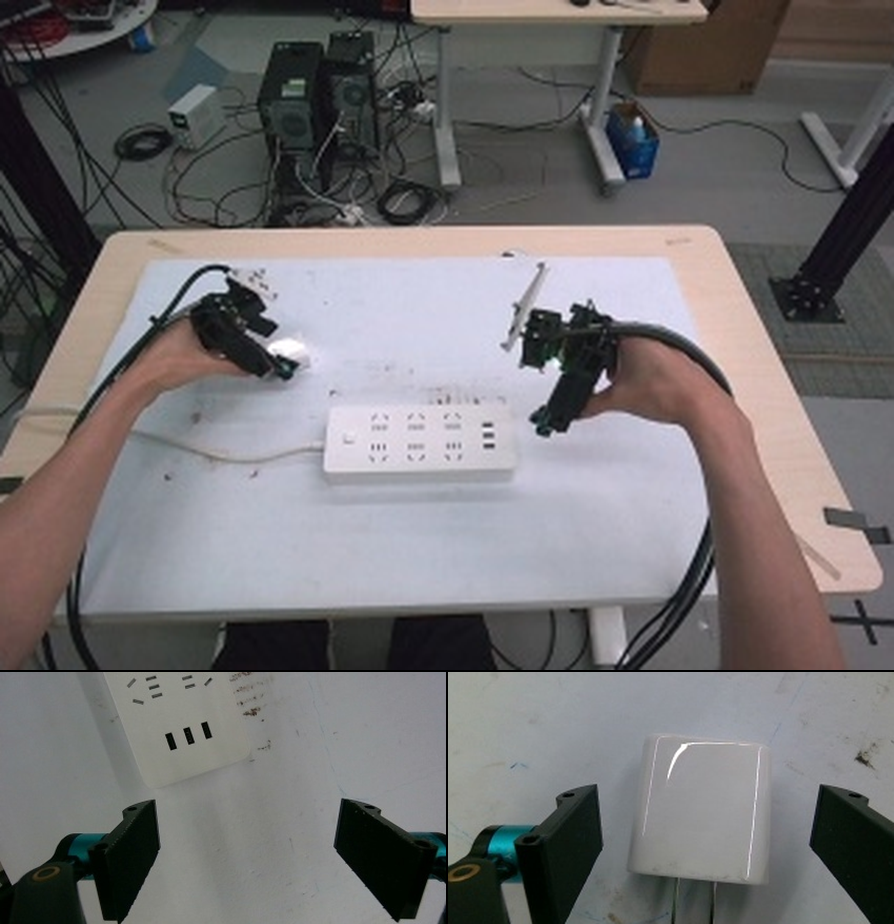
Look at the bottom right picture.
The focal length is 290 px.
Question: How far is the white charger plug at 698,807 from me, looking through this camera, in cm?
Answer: ~9.9 cm

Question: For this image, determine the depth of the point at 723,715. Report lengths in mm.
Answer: ~133 mm

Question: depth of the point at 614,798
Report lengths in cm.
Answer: ~12.3 cm

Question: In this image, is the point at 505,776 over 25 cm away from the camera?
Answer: no

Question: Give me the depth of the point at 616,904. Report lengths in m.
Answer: ~0.112 m

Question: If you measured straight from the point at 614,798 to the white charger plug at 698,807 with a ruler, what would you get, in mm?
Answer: ~41 mm

